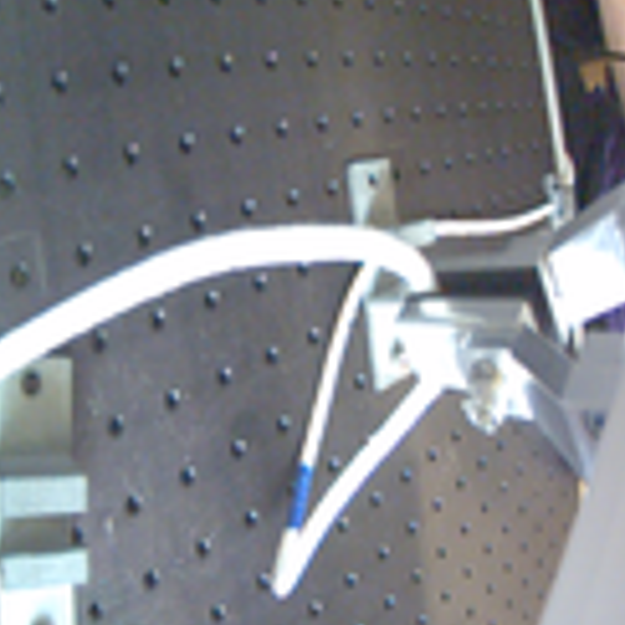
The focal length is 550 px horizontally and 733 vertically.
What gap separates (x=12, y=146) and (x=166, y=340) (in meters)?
0.083

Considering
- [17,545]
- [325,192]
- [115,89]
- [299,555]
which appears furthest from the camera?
[325,192]

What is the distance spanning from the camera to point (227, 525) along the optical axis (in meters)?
0.229

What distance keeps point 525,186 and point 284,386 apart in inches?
9.87

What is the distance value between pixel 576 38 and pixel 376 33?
30.3 cm

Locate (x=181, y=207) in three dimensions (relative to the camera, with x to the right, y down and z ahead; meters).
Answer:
(-0.054, -0.033, 0.219)

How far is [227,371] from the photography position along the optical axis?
23.2 centimetres

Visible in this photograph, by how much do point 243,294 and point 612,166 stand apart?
0.408 m

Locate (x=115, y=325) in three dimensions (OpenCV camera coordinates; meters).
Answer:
(-0.075, 0.004, 0.199)

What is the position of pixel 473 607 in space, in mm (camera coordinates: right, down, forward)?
(111, 152, 345)

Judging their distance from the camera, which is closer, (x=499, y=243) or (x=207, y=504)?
(x=207, y=504)

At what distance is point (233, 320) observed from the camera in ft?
0.766

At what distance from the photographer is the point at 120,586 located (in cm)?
19.7

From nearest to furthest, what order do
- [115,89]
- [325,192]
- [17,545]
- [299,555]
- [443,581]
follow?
[17,545] < [115,89] < [299,555] < [325,192] < [443,581]

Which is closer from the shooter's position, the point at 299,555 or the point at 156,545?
the point at 156,545

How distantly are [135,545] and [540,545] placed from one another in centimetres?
33.7

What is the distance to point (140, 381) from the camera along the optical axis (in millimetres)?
206

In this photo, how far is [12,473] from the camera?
0.151 meters

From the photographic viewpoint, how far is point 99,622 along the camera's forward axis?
0.191m

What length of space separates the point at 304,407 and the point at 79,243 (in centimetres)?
11.9

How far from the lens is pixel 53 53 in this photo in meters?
0.186

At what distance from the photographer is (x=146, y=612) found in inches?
8.01
